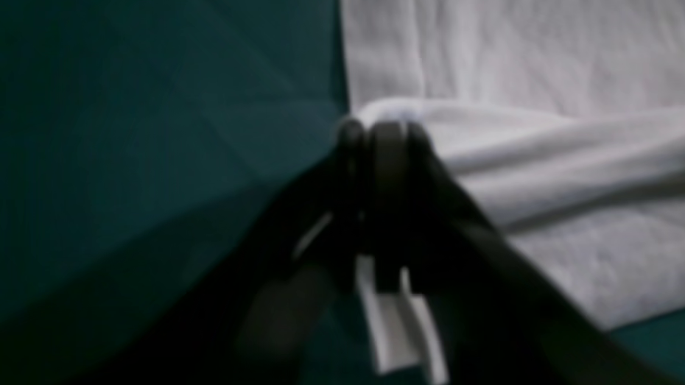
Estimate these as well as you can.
1. Could you estimate how far the T-shirt @ (603, 27) is from the camera?
A. 16.2 centimetres
B. 10.4 centimetres
C. 6.7 centimetres
A.
2. is the spot at (86, 336) closer than 8 centimetres to the camera
A. Yes
B. No
B.
3. How far into the scene is the spot at (112, 26), counting from the camera?
A. 14.2 centimetres
B. 23.3 centimetres
A.
